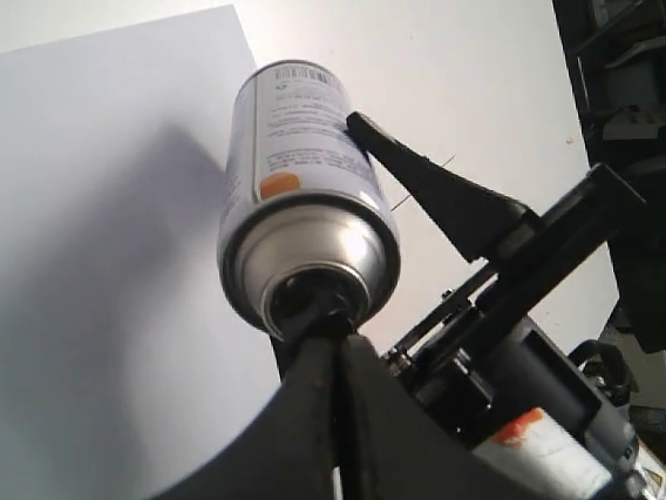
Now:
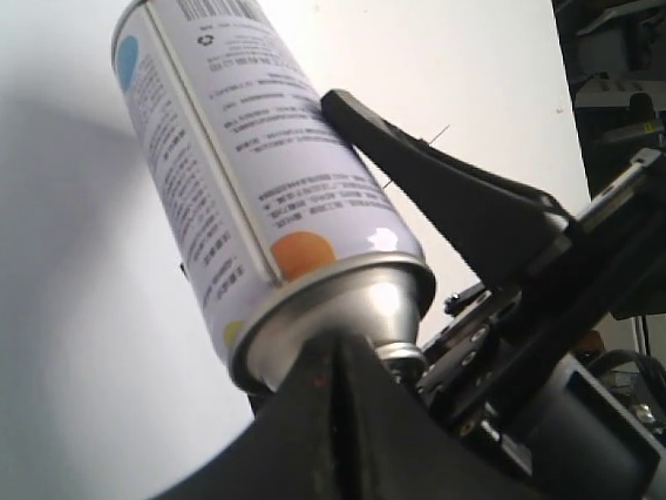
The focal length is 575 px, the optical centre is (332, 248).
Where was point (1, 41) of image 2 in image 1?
[71, 79]
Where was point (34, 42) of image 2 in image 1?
[97, 80]
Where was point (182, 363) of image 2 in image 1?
[208, 352]
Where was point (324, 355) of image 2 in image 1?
on the gripper
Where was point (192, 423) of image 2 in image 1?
[216, 405]
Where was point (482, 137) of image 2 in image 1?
[490, 164]
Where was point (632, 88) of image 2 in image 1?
[661, 121]
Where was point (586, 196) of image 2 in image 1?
hidden
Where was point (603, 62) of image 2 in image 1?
[632, 95]
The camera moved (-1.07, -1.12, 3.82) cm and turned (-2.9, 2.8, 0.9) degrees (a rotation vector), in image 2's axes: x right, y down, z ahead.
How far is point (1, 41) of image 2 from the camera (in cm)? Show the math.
In image 1: (71, 79)
Lens distortion: small
Without the rotation = (71, 79) rotated by (2.9, -2.8, -0.9) degrees = (29, 47)
Parallax in x = 29 - 1 = 28 px
Pixels from centre = 29 - 332 = -303 px
Depth = (focal length × move right - pixels from centre × move ahead) / parallax = (575 × (-1.07) - (-303) × 3.82) / 28 = (-615.25 - (-1157.46)) / 28 = 542.21 / 28 = 19.4 cm
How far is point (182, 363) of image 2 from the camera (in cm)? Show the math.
In image 1: (208, 352)
Lens distortion: small
Without the rotation = (208, 352) rotated by (2.9, -2.8, -0.9) degrees = (181, 325)
Parallax in y = 325 - 363 = -38 px
Pixels from centre = 325 - 248 = 77 px
Depth = (focal length × move down - pixels from centre × move ahead) / parallax = (575 × (-1.12) - 77 × 3.82) / (-38) = (-644 - 294.14) / (-38) = -938.14 / (-38) = 24.7 cm
